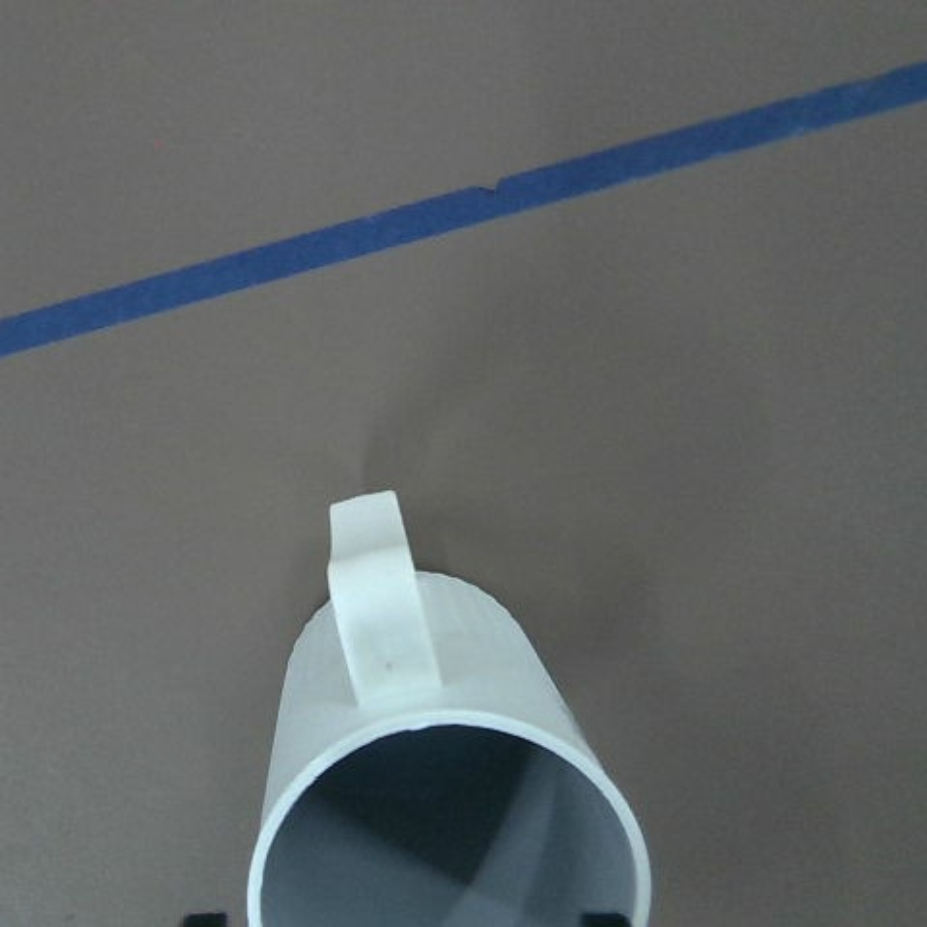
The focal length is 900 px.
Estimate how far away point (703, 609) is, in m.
0.272
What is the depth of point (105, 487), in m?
0.263
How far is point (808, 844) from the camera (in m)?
0.289
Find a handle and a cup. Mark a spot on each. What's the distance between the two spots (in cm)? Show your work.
Handle: at (371, 578), depth: about 18.4 cm
Cup: at (441, 796), depth: about 26.5 cm
Gap across the image: about 7.8 cm
Depth gap = 26.5 - 18.4 = 8.1 cm
Straight-line distance = sqrt(gap across the image^2 + depth gap^2) = sqrt(7.8^2 + 8.1^2) = 11.2 cm
